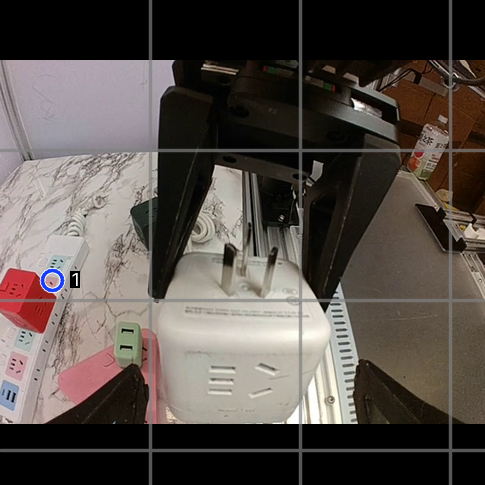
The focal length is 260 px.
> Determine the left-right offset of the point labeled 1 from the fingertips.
11.4 inches left
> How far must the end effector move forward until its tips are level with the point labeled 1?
Around 7.5 inches
